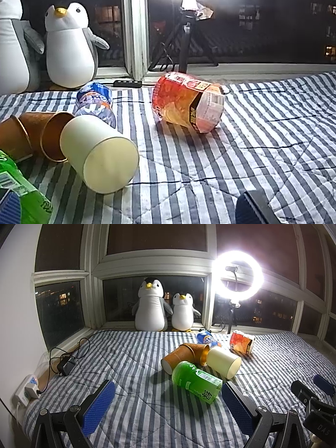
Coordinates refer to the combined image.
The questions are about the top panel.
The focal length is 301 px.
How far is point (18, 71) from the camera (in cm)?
67.9
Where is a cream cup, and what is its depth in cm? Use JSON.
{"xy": [101, 154], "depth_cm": 33.4}
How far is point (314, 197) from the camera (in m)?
0.301
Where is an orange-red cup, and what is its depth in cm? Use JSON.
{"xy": [187, 103], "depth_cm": 44.8}
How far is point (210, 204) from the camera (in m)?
0.322
